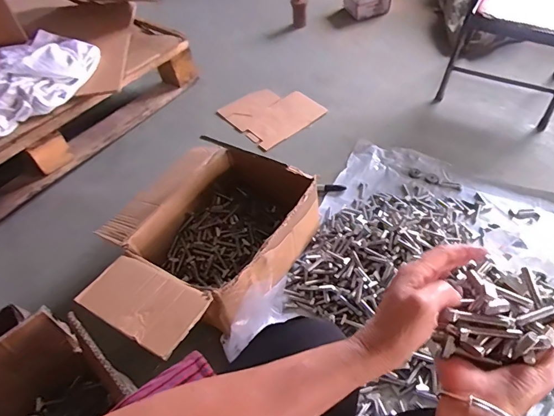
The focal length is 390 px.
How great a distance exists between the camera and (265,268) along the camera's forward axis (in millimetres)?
756

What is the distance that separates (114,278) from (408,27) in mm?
1464

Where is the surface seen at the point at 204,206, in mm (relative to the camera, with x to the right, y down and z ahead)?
(-169, -3, 921)

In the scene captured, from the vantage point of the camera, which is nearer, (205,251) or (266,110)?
(205,251)

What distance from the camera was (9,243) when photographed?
1.053 metres

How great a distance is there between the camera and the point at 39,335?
58.4cm

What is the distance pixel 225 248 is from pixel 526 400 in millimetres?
623

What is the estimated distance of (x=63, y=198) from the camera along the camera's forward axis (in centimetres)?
111.7

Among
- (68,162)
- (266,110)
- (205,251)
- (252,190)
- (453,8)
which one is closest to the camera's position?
(205,251)

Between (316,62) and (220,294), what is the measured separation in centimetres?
103.9

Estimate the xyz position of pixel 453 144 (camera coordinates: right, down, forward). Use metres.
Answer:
(0.511, -0.182, 1.105)

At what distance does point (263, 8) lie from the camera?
1611 millimetres

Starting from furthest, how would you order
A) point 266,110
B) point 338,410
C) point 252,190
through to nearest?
1. point 266,110
2. point 252,190
3. point 338,410

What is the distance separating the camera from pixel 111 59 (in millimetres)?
1190

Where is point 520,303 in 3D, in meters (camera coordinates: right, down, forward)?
(0.226, 0.088, 0.352)

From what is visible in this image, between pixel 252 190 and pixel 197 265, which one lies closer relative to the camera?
pixel 197 265

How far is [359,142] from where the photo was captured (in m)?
1.135

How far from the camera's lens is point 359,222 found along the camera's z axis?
2.993 ft

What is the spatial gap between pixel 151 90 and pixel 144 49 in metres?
0.147

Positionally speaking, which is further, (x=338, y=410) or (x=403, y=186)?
(x=403, y=186)

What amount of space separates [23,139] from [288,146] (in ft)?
2.239

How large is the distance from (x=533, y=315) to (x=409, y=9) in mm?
1640

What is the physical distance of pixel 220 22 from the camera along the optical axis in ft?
5.075
